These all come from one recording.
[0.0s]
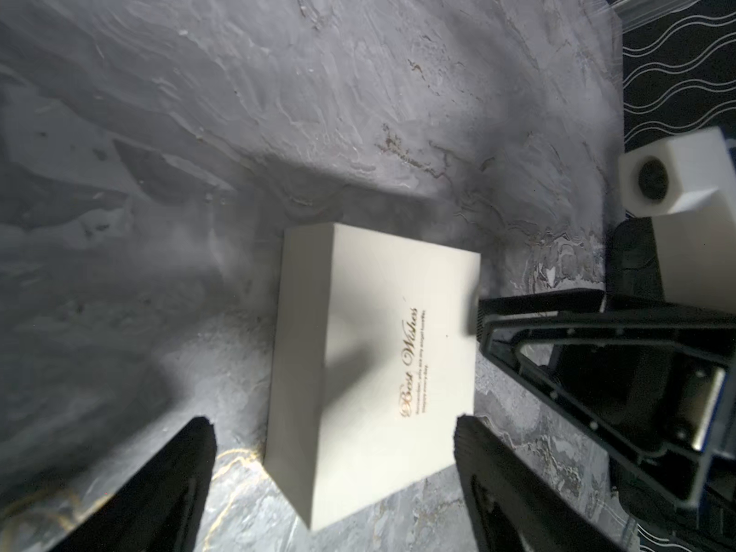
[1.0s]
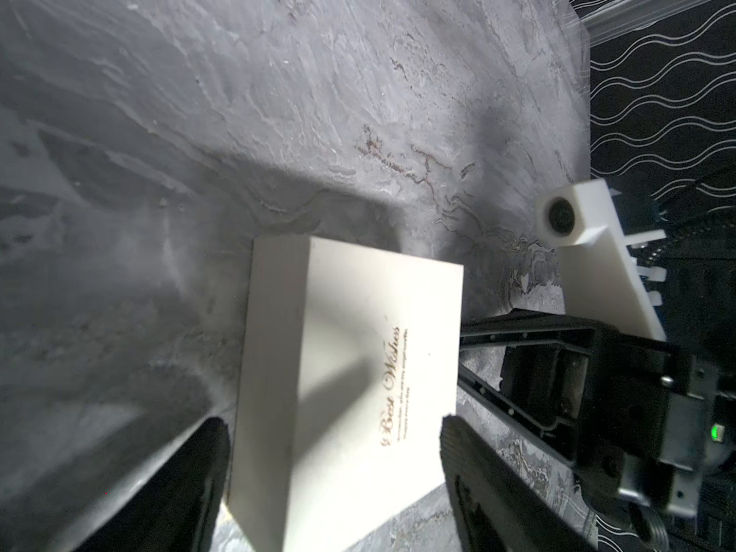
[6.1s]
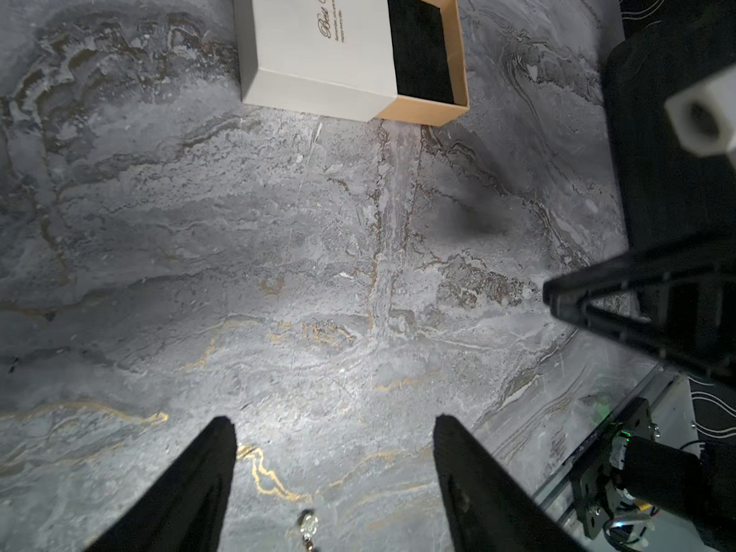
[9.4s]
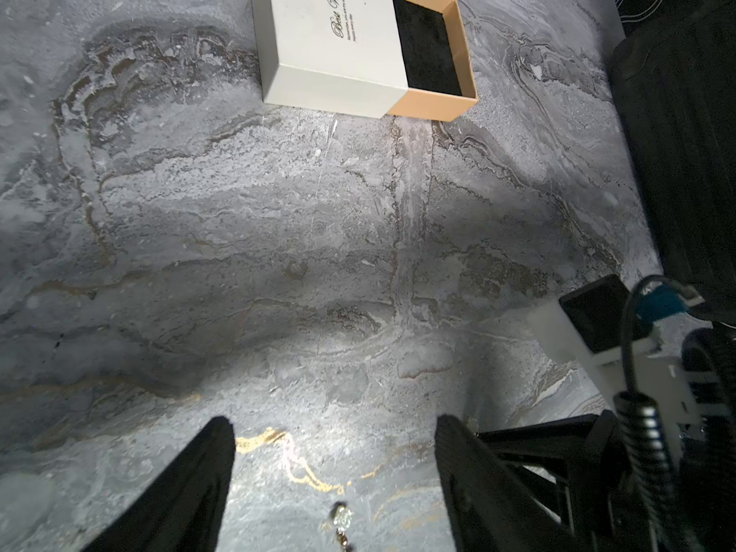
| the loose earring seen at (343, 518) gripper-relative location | Right by 0.5 cm; down by 12.4 cm; forward by 3.7 cm |
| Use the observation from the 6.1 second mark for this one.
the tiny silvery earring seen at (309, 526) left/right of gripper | Left |
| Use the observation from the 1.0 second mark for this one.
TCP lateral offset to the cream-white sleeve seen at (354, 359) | Right by 0.6 cm |
